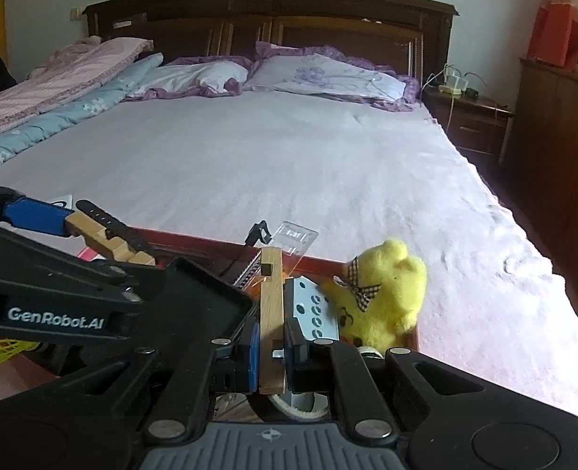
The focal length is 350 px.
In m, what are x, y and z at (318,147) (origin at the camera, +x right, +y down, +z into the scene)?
(0.071, -0.205, 0.810)

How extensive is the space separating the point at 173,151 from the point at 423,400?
0.771 m

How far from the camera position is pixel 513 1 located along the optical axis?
1.312 metres

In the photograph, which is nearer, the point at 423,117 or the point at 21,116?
the point at 21,116

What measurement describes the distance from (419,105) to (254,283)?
143.3 centimetres

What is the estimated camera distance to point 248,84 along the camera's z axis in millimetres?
1433

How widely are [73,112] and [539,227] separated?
1.986m

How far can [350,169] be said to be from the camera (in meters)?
0.699

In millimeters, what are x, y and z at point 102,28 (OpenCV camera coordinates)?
(-1122, -1284, 1667)

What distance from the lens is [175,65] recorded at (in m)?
1.561

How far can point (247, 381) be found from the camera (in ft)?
0.315

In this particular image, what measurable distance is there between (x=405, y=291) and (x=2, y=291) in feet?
0.704

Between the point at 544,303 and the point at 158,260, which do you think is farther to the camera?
the point at 544,303

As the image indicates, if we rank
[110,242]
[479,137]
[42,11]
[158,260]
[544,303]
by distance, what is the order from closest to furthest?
[110,242], [158,260], [544,303], [479,137], [42,11]

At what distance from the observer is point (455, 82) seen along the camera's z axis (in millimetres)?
1469

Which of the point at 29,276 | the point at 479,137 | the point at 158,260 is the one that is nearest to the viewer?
the point at 29,276

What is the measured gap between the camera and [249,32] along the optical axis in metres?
1.569

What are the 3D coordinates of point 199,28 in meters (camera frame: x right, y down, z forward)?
(-0.452, -1.086, 1.575)

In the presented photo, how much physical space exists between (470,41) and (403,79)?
52.7cm

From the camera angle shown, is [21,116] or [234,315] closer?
[234,315]

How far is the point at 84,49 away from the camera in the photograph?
1472mm

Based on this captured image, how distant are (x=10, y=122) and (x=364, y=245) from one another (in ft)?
3.522

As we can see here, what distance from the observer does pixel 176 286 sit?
0.699ft
